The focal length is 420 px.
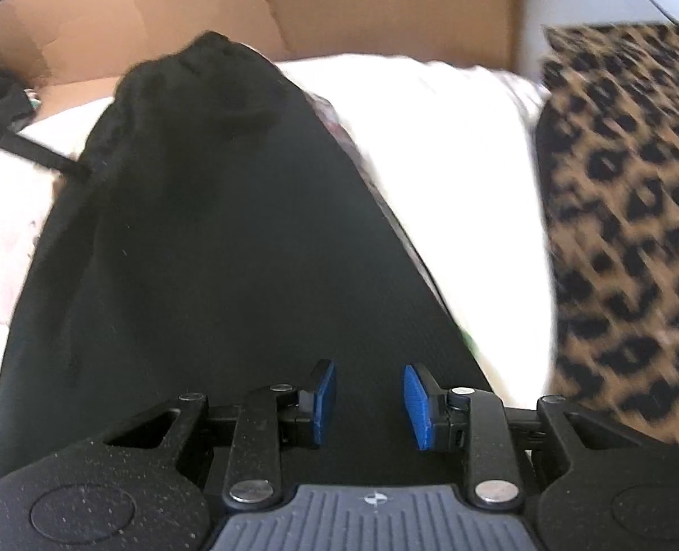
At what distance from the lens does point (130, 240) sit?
0.264m

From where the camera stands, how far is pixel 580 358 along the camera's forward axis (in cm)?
15.9

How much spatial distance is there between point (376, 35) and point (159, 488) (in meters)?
0.388

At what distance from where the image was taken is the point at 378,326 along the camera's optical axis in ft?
0.658

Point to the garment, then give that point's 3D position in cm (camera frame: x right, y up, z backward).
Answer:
(214, 240), at (-7.9, 2.2, -25.3)

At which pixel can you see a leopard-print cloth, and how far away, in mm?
(674, 227), 137 mm

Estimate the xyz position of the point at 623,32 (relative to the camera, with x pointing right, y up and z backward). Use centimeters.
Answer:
(22.0, 19.5, -22.9)

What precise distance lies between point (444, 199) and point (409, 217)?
0.081 feet

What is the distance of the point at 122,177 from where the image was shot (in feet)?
0.958

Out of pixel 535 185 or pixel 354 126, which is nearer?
pixel 535 185

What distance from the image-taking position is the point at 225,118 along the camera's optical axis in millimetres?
299

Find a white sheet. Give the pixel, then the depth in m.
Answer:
(437, 126), 0.277 m

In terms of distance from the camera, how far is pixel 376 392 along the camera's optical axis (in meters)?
0.185

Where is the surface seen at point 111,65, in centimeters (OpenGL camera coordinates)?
(-35.3, 31.1, -50.2)

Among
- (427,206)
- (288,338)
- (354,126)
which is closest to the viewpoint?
(288,338)

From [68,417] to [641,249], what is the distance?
31.8cm

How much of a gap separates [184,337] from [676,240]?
0.830 ft

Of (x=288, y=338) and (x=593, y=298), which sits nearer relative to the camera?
(x=593, y=298)

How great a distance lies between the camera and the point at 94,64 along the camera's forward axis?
1.677ft

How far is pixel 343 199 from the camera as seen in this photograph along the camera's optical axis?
0.785ft
